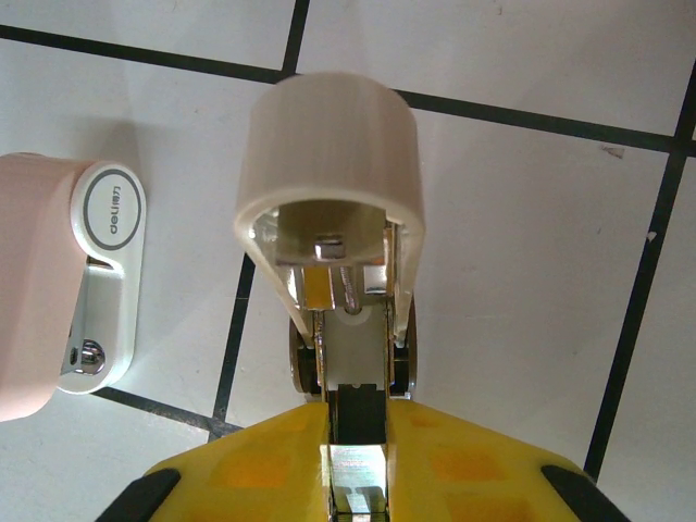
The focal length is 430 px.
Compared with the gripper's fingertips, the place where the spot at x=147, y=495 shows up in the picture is lower.
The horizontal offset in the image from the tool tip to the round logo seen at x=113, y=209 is 6.3cm to the left.
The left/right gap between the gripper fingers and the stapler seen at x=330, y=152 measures 0.4cm to the left.
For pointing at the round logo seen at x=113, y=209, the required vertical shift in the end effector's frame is up.
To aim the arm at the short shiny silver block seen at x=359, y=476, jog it 0.0cm to the right and 1.0cm down.
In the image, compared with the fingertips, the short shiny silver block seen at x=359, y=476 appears lower.
